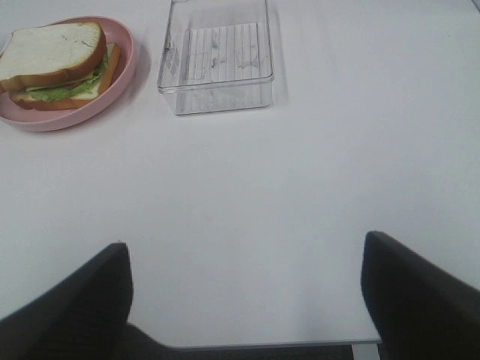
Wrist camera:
[INFO] pre-approach fingertip alignment for the plate at (124, 70): left: 13.7 cm, up: 1.6 cm
[INFO] required lateral move for the sandwich at (56, 63): left
[INFO] fingers-to-sandwich at (56, 63) vertical offset, gripper frame: up: 2.6 cm
[INFO] depth at the sandwich at (56, 63): 45.9 cm
